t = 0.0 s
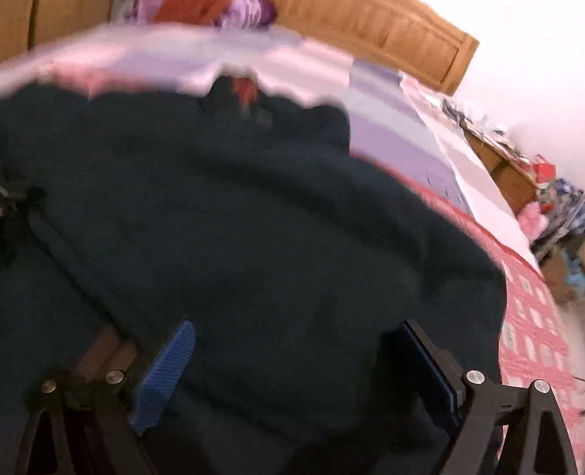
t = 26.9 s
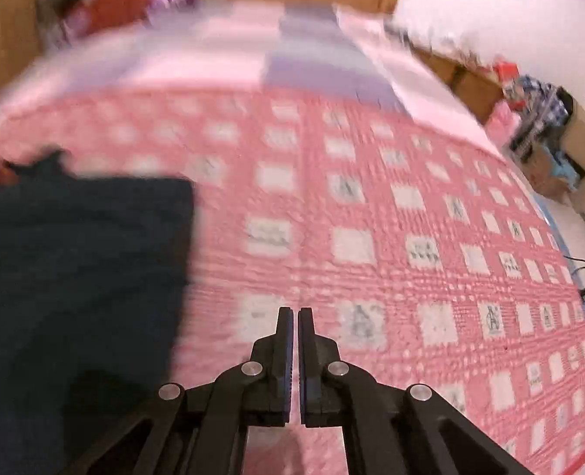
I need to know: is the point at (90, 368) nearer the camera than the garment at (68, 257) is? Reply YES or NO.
YES.
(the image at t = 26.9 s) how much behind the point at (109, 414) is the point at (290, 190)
The point at (290, 190) sits 15.5 centimetres further back.
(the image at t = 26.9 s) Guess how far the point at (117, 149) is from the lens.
28.3 centimetres from the camera.
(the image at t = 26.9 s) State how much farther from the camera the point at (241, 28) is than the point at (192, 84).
The point at (241, 28) is 32.7 centimetres farther back.
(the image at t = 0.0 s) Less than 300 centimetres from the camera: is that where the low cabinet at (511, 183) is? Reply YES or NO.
YES.
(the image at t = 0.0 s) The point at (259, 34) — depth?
109.3 centimetres, roughly.
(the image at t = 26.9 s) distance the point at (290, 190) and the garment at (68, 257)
Close to 23.5 centimetres.
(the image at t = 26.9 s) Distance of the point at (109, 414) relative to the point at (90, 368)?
It comes to 3.7 centimetres.
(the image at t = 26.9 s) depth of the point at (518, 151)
Depth: 158.1 centimetres.
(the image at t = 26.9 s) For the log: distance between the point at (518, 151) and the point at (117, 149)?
Close to 259.4 centimetres.
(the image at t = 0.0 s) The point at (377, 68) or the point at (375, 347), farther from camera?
The point at (377, 68) is farther.
